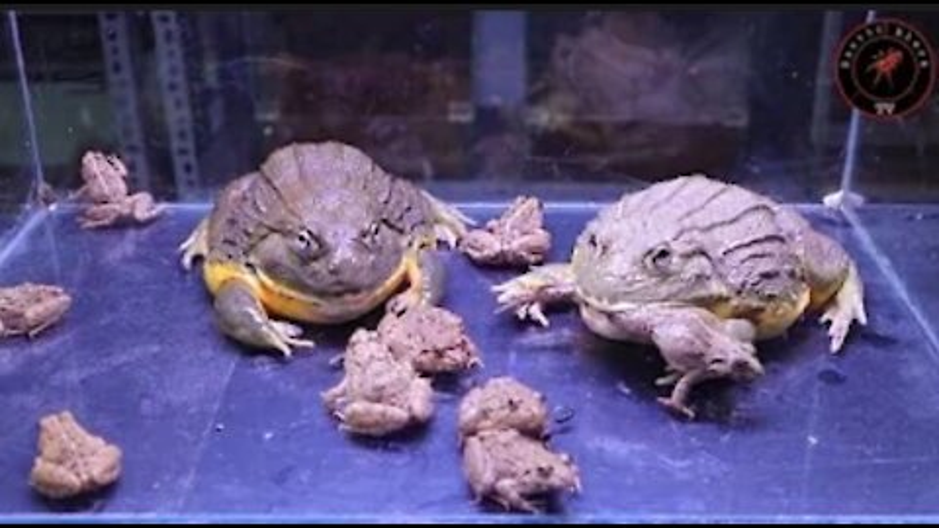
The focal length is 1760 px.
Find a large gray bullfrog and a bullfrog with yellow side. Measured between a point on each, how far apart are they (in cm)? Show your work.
Large gray bullfrog: pixel (695, 280), depth: about 88.1 cm
Bullfrog with yellow side: pixel (317, 243), depth: about 91.8 cm
Gap across the image: about 19.3 cm
Depth gap = 91.8 - 88.1 = 3.7 cm
Straight-line distance = sqrt(gap across the image^2 + depth gap^2) = sqrt(19.3^2 + 3.7^2) = 19.7 cm
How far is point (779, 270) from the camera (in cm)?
89.5
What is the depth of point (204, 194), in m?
1.109
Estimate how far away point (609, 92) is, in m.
1.093
